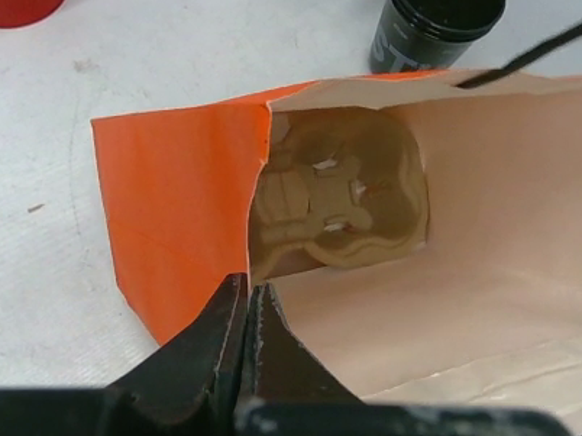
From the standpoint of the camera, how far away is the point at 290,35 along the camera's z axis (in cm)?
51.5

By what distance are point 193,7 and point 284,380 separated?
0.48 m

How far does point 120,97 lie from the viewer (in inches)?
18.10

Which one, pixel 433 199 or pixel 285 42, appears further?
pixel 285 42

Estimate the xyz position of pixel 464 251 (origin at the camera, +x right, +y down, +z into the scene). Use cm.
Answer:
(11.6, 2.2, 38.5)

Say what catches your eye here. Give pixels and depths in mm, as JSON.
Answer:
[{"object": "pulp cup carrier", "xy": [338, 191], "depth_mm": 392}, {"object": "orange paper bag", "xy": [178, 213], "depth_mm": 210}]

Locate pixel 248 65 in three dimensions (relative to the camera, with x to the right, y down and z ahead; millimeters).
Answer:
(-37, -132, 495)

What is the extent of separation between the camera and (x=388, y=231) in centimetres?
39.7

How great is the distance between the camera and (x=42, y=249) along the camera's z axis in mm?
403

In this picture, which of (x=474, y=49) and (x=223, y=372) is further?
(x=474, y=49)

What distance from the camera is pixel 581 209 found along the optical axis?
320mm

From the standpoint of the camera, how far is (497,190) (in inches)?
14.14

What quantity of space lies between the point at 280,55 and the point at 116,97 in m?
0.15

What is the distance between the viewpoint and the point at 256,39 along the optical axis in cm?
50.7

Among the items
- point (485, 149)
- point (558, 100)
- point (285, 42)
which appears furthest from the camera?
point (285, 42)

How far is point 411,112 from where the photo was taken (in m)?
0.38

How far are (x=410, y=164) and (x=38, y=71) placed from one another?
305 mm

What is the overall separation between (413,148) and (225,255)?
9.65 inches
